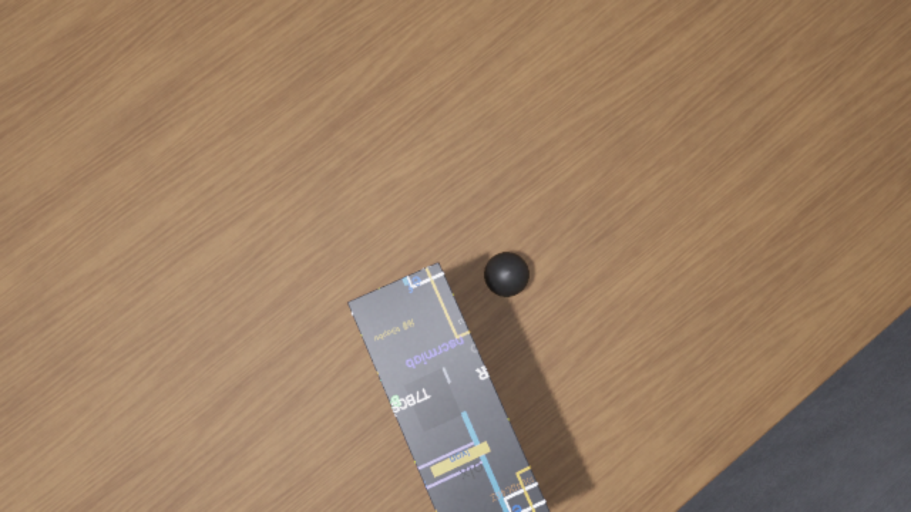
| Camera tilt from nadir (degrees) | 7 |
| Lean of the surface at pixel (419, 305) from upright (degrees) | 90 |
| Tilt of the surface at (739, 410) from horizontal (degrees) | 0 |
